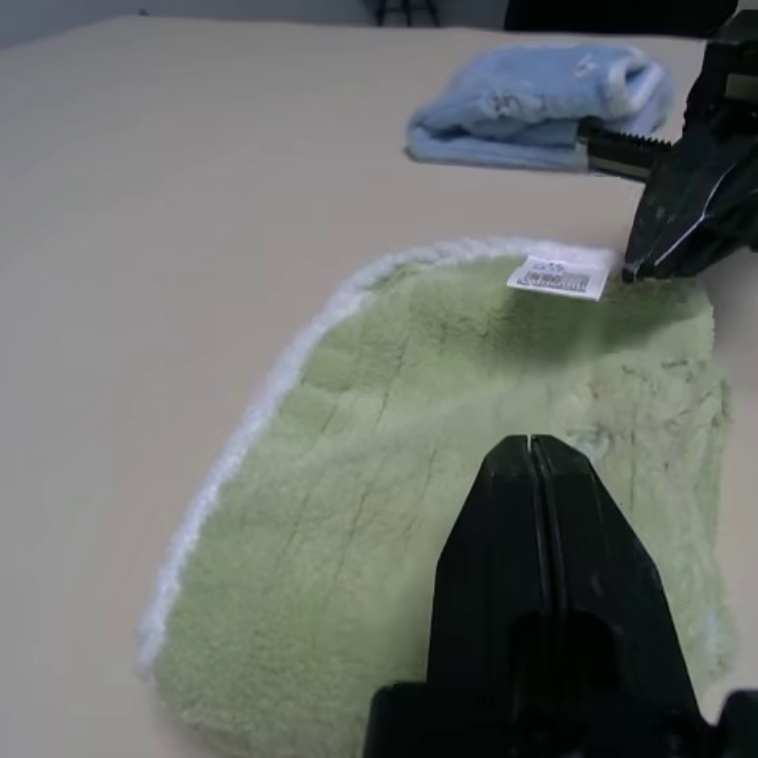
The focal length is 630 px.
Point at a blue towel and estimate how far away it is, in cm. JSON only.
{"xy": [509, 111], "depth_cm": 39.6}
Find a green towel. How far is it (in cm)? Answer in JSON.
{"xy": [291, 608], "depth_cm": 16.1}
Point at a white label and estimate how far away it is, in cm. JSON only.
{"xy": [583, 283], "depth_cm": 19.5}
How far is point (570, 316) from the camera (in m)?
0.205
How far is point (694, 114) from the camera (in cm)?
21.2
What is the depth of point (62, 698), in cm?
16.8
